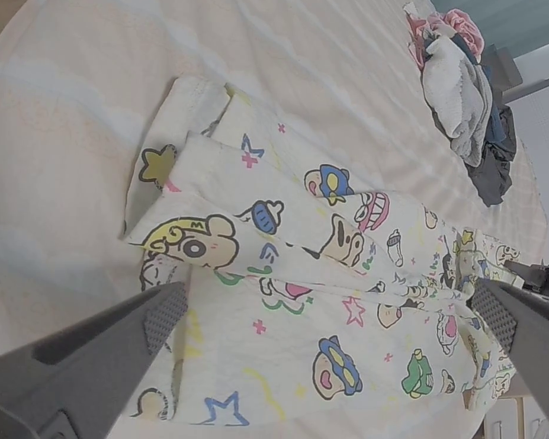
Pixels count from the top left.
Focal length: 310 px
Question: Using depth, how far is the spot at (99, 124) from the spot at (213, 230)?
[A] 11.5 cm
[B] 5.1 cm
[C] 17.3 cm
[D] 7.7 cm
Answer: [D]

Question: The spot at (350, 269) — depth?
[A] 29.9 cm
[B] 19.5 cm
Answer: [B]

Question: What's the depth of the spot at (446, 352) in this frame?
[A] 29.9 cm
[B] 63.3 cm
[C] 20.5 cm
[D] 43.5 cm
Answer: [A]

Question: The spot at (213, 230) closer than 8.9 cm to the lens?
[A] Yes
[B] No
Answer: [B]

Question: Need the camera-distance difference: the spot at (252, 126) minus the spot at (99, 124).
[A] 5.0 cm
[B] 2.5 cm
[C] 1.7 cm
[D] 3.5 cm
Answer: [D]

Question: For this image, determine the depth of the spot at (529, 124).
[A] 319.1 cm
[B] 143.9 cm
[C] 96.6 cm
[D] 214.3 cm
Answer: [B]

